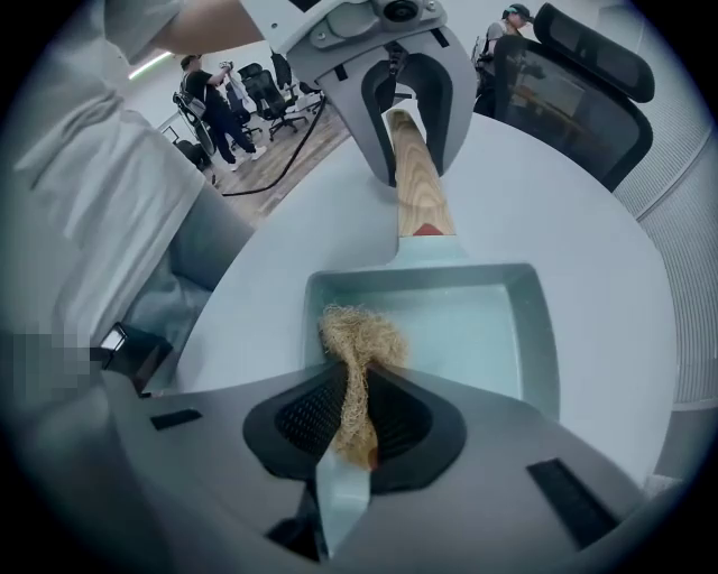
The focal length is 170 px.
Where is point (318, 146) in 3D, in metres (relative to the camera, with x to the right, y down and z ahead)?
(-0.433, -1.350, 1.362)

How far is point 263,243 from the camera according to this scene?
16.9 centimetres

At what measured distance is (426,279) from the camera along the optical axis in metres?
0.110

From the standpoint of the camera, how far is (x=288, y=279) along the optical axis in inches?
5.85

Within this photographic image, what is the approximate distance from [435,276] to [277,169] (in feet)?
6.131

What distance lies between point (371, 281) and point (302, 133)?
95.31 inches

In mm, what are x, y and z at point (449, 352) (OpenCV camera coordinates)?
(60, 47, 105)

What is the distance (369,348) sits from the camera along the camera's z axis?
10.7 cm

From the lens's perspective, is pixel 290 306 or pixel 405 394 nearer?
pixel 405 394

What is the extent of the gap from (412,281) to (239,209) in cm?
175.4

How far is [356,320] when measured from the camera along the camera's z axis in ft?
0.389

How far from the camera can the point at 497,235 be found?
0.439ft

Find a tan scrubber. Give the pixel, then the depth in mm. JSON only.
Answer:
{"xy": [359, 335], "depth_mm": 113}

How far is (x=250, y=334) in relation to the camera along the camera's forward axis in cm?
13.4

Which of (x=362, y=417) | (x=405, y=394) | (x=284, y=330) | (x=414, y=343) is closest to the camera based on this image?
(x=405, y=394)

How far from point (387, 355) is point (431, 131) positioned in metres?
0.165

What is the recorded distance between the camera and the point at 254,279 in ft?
0.508
